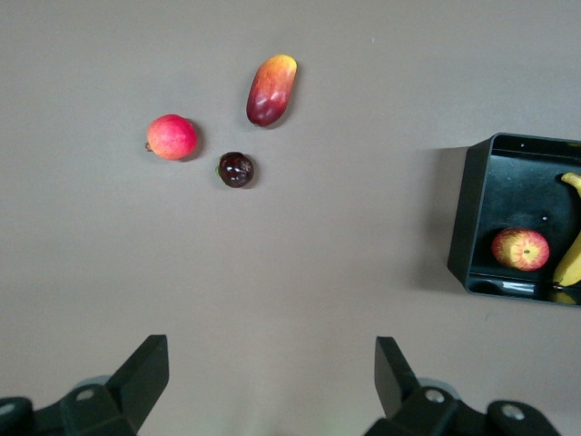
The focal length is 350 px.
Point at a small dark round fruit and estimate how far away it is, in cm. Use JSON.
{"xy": [234, 168], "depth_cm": 58.2}
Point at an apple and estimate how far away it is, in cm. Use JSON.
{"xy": [521, 249], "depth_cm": 55.4}
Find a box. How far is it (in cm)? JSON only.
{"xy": [513, 188], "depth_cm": 60.6}
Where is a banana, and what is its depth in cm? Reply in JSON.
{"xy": [567, 272], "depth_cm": 58.5}
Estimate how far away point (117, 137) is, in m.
0.640
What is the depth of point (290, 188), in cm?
63.0
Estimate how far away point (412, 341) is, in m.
0.651
